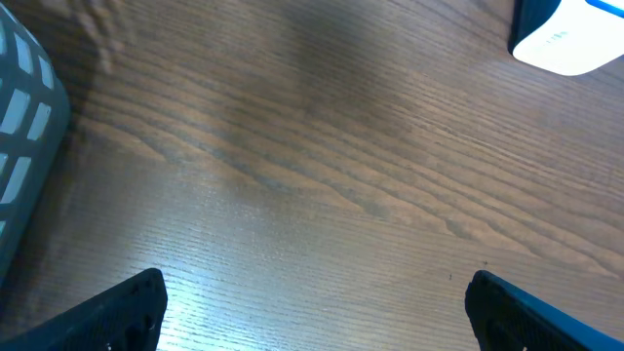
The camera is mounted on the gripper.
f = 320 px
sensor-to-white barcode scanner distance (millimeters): 278
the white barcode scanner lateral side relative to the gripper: right
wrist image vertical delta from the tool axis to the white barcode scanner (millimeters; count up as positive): 58
